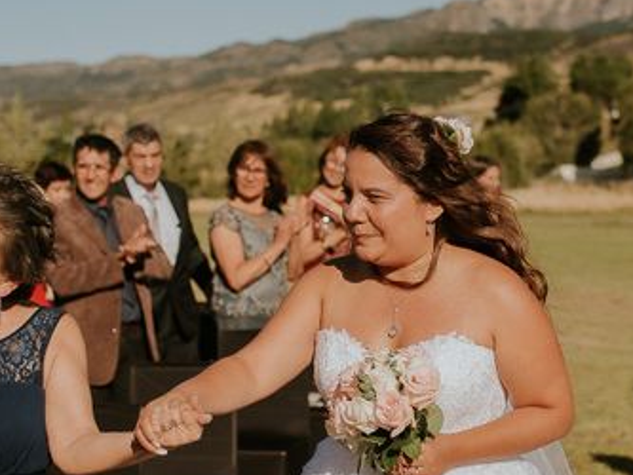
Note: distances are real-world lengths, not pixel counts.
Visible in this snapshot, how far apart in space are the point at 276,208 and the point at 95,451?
5.10 metres

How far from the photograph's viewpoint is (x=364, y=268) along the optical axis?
3.77 m

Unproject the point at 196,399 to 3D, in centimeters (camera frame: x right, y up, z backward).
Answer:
(-34, -46, -335)

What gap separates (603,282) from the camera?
2240cm

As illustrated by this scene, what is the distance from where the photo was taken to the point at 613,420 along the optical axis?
1035 centimetres

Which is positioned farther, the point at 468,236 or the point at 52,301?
the point at 52,301

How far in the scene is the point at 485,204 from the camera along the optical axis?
3.67 meters

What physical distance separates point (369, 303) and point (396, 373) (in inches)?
21.3

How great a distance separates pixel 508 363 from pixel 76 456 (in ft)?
4.13

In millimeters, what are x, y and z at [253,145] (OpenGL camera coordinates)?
(-423, 627, -8065)

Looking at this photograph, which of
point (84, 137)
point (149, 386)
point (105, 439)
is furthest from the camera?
point (84, 137)

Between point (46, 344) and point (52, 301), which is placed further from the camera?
point (52, 301)

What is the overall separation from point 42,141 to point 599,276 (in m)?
38.8

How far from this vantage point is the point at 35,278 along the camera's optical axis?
11.3 feet

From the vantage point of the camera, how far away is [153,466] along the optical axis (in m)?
5.96

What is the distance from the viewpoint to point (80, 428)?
132 inches

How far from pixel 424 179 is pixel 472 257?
31cm

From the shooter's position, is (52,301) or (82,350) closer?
(82,350)

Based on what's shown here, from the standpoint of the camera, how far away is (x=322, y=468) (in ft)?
12.2

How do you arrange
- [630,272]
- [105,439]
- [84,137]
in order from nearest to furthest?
[105,439]
[84,137]
[630,272]

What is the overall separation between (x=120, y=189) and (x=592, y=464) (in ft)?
13.2

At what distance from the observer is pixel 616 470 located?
8.60 metres

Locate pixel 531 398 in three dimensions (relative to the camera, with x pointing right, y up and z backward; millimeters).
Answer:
(638, -478, -3450)
